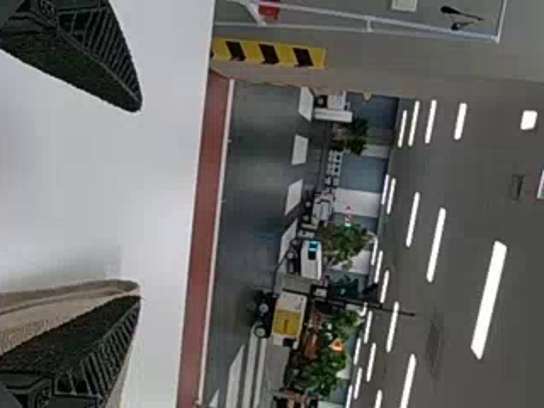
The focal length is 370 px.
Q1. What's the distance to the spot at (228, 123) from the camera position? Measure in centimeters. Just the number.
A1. 306.3

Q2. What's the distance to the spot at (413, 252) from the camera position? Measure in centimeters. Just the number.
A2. 780.4

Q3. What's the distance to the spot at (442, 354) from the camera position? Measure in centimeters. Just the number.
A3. 494.1

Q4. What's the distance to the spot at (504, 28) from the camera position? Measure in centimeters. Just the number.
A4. 171.1

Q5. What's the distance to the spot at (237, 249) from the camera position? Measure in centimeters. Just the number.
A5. 398.9

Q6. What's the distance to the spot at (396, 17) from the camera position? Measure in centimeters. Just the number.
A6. 181.6

